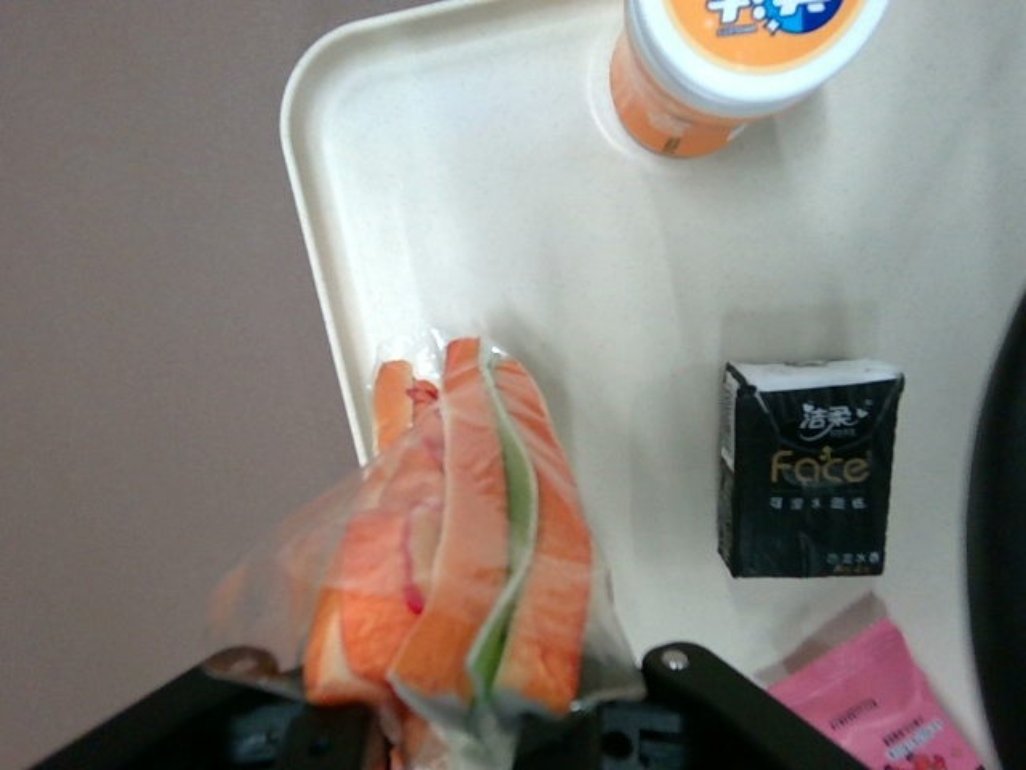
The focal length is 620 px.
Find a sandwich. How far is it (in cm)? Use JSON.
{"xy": [465, 530], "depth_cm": 12.0}
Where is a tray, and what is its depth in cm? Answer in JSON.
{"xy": [483, 210], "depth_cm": 21.8}
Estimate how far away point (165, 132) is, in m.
0.22
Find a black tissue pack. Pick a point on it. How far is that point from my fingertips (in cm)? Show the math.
Where the fingertips would meet: pixel (481, 598), depth ≈ 15.5 cm
Black tissue pack: pixel (808, 466), depth ≈ 20.0 cm
Ahead = object depth - fingertip depth = 20.0 - 15.5 = 4.5 cm
Right of the fingertips ≈ 10.4 cm
Down from the fingertips ≈ -2.7 cm
Distance = sqrt(ahead^2 + right^2 + down^2) = sqrt(4.5^2 + 10.4^2 + (-2.7)^2) = 11.6 cm
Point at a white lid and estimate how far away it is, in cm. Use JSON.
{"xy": [722, 64], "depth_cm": 12.9}
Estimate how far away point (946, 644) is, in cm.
24.0
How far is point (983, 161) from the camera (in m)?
0.20
